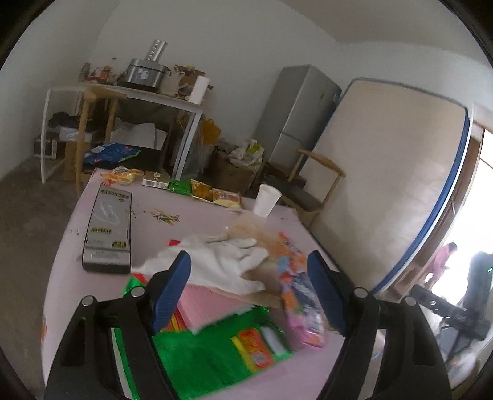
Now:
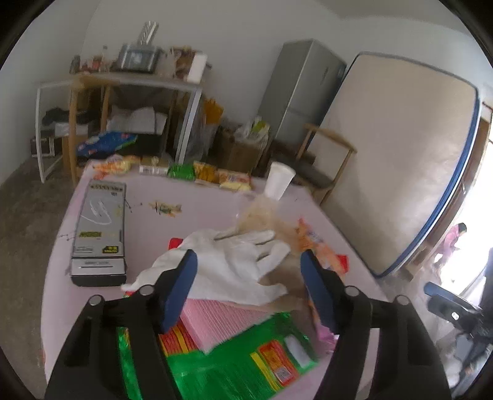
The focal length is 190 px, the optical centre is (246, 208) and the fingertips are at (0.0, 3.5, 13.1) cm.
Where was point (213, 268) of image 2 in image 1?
[205, 262]
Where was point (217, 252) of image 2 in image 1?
[208, 250]
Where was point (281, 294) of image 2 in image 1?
[259, 289]
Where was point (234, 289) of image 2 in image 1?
[220, 279]
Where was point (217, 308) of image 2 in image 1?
[205, 293]
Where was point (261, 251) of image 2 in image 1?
[243, 253]
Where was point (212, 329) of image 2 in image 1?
[201, 312]
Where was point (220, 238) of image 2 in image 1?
[211, 242]
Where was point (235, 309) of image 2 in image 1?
[220, 296]
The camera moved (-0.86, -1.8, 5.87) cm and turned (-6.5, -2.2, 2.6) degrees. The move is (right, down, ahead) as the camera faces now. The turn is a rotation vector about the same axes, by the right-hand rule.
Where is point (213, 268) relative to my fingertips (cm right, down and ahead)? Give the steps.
Match in image 1: (205, 262)
Lens distortion: small
Corrected for the turn = (205, 262) rotated by (6.5, 2.2, -2.6) degrees = (215, 241)
Shift in y = 241 - 268 = -27 px
Pixels from centre = 241 - 208 = 33 px
Depth = (focal length * move down - pixels from centre * move ahead) / shift = (190 * (-1.8) - 33 * 5.87) / (-27) = (-342 - 193.71) / (-27) = -535.71 / (-27) = 19.8 cm
Right of the camera ~ -3.6 cm
Down from the camera ~ 6.6 cm
From the fingertips = (right, down, depth) - fingertips = (-3.6, 6.6, 19.8) - (0.0, 3.5, 13.1) = (-3.6, 3.1, 6.7) cm
Between the fingers? no
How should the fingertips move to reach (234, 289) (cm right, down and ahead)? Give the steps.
Match in image 1: (220, 279)
Lens distortion: small
Corrected for the turn = (220, 279) rotated by (6.5, 2.2, -2.6) degrees = (231, 256)
Shift in y = 256 - 289 = -33 px
Pixels from centre = 256 - 208 = 48 px
Depth = (focal length * move down - pixels from centre * move ahead) / shift = (190 * (-1.8) - 48 * 5.87) / (-33) = (-342 - 281.76) / (-33) = -623.76 / (-33) = 18.9 cm
Right of the camera ~ -1.3 cm
Down from the camera ~ 8.7 cm
From the fingertips = (right, down, depth) - fingertips = (-1.3, 8.7, 18.9) - (0.0, 3.5, 13.1) = (-1.3, 5.2, 5.8) cm
Between the fingers? no
